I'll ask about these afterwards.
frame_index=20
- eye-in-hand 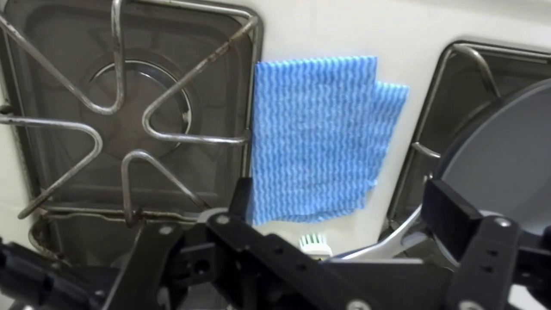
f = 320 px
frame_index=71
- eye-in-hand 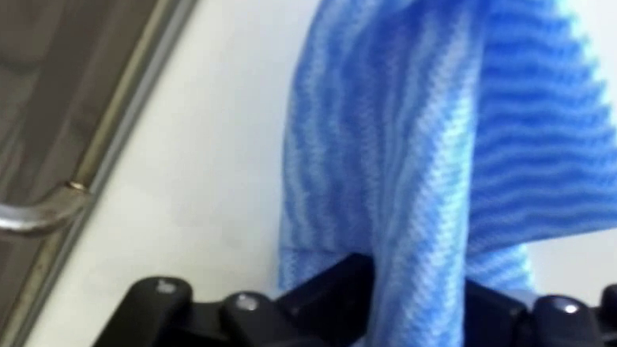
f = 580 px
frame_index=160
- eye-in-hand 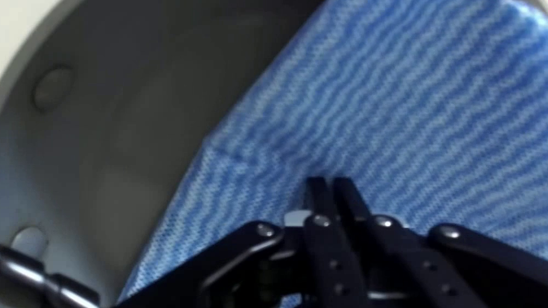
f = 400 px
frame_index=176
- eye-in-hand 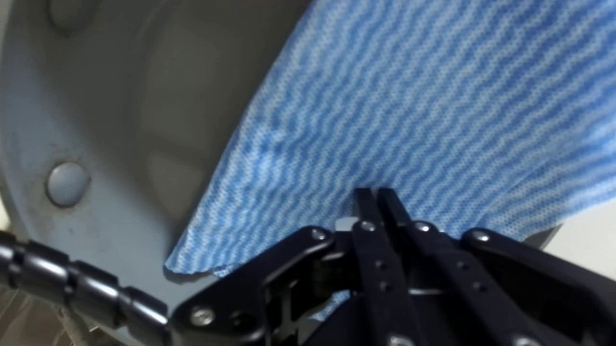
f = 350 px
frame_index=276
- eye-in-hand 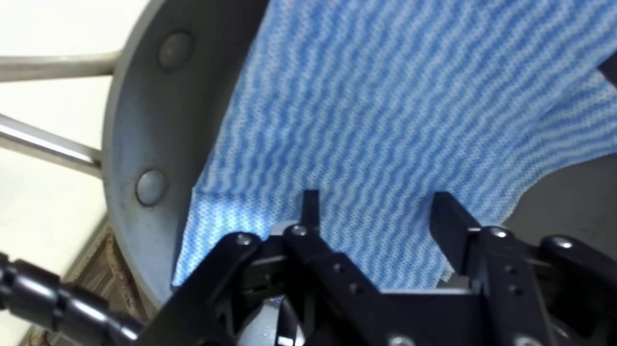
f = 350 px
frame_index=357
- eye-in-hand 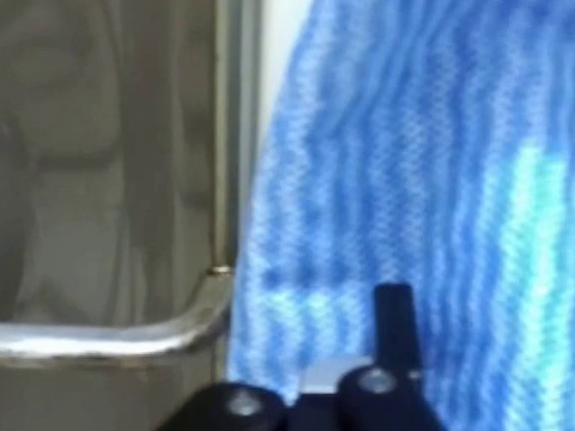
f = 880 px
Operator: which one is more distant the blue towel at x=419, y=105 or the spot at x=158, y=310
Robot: The spot at x=158, y=310
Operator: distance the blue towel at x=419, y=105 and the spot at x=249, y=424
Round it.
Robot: 6 cm
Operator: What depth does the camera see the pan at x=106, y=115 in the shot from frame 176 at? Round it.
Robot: 13 cm
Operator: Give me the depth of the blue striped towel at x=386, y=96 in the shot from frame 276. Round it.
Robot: 15 cm
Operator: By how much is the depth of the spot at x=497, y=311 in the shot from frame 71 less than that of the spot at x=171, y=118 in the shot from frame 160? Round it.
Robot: 3 cm
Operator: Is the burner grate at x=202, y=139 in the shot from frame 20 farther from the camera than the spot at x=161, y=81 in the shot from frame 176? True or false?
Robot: True
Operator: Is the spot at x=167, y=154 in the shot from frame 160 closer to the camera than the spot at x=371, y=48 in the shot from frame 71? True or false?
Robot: False
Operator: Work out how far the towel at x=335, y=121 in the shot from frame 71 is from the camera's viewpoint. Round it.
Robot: 14 cm
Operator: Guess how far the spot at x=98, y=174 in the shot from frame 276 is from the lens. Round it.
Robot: 13 cm
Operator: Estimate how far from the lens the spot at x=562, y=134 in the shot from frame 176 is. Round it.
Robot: 14 cm
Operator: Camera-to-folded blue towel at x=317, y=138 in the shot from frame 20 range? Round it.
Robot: 32 cm
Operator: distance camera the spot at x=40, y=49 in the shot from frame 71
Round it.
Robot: 15 cm
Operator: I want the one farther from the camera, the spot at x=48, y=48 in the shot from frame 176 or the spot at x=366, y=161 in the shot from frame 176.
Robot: The spot at x=366, y=161 in the shot from frame 176
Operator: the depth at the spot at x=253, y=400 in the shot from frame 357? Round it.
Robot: 12 cm
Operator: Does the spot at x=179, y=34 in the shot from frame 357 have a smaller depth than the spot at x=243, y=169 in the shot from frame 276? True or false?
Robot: False
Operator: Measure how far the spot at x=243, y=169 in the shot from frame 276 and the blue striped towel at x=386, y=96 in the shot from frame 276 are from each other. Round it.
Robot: 7 cm
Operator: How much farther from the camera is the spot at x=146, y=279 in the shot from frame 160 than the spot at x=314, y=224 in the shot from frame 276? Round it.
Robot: 3 cm
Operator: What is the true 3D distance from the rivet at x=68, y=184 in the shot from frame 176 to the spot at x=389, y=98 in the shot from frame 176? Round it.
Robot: 12 cm
